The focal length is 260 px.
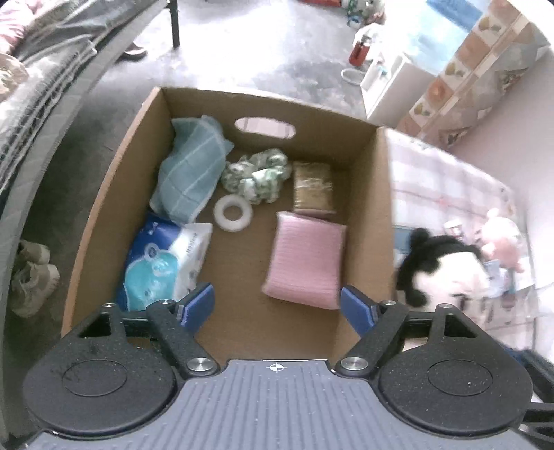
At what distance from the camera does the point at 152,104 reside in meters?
0.246

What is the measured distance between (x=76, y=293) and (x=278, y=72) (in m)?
1.154

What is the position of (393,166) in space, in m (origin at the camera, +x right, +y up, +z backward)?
(0.189, 0.103, -0.389)

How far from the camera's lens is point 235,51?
1039 millimetres

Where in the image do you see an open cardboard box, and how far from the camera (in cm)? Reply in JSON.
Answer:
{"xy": [381, 208], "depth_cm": 24.8}

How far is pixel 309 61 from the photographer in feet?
3.566

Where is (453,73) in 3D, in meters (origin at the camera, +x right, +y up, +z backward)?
(0.483, 0.429, -0.494)

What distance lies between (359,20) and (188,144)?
1.881 metres

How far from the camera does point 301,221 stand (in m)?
0.311

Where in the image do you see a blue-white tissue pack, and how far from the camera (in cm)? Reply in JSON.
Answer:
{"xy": [163, 267], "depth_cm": 24.9}

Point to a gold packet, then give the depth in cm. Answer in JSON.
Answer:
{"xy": [313, 187], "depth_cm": 32.8}

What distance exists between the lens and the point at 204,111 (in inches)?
11.53

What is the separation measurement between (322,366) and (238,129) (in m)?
0.314

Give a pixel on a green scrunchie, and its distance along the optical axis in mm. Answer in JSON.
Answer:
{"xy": [258, 175], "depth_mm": 314}

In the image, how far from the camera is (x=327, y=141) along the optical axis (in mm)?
317

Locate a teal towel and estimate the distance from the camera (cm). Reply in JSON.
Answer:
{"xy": [190, 177], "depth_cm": 28.6}

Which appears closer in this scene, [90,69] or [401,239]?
[401,239]

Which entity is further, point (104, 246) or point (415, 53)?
point (415, 53)

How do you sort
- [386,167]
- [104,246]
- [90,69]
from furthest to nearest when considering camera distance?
[90,69] > [386,167] > [104,246]

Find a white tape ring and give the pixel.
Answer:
(232, 213)

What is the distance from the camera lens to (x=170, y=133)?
0.314m

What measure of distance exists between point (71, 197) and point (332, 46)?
4.816ft

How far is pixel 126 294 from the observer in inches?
9.20
